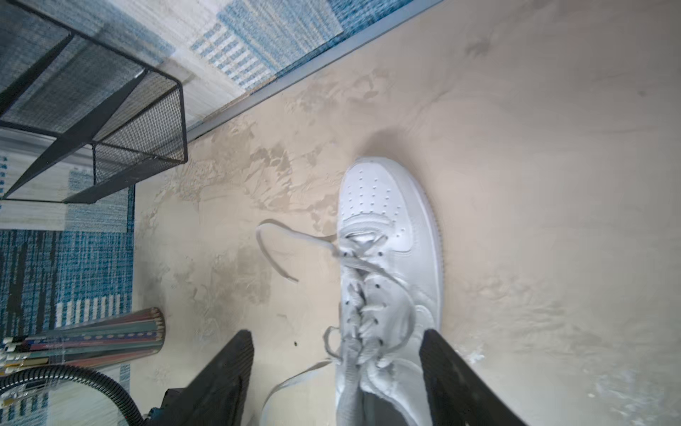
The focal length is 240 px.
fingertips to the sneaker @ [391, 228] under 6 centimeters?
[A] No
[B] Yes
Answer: A
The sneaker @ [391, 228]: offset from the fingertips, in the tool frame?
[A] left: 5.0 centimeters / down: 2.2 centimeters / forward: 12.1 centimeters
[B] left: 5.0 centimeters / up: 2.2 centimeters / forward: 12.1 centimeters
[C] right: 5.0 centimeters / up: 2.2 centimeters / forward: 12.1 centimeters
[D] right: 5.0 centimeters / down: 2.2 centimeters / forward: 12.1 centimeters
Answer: D
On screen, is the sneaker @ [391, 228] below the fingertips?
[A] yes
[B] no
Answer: B
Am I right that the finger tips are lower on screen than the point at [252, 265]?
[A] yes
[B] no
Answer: A
